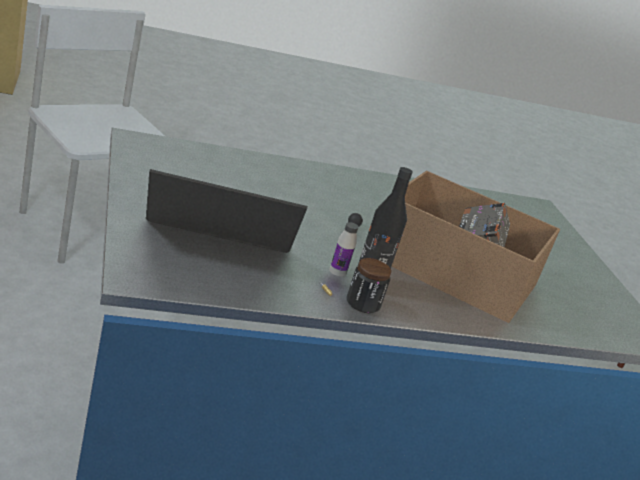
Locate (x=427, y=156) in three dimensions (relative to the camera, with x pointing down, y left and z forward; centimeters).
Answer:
(-50.4, -64.8, 533.3)

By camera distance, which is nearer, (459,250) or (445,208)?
(459,250)

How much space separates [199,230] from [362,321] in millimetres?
453

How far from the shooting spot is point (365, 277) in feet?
6.33

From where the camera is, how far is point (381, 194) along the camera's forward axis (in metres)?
2.57

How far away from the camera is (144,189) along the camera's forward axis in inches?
87.24

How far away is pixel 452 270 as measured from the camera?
2121mm

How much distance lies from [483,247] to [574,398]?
50.0cm

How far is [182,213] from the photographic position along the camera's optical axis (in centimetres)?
202.5

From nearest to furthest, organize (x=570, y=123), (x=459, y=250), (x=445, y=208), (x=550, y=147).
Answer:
(x=459, y=250) < (x=445, y=208) < (x=550, y=147) < (x=570, y=123)

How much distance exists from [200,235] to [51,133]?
1356mm

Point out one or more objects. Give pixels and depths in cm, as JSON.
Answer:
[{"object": "laptop", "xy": [222, 211], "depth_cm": 199.0}, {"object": "jar", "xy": [369, 285], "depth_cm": 192.9}]

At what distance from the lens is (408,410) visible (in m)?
1.60

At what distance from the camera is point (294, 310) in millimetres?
1902

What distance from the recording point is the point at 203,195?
194.0 centimetres

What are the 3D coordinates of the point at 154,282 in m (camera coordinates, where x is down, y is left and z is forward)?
(0.089, 0.348, 1.857)

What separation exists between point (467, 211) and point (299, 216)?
0.50m

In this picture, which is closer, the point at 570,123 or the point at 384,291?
the point at 384,291
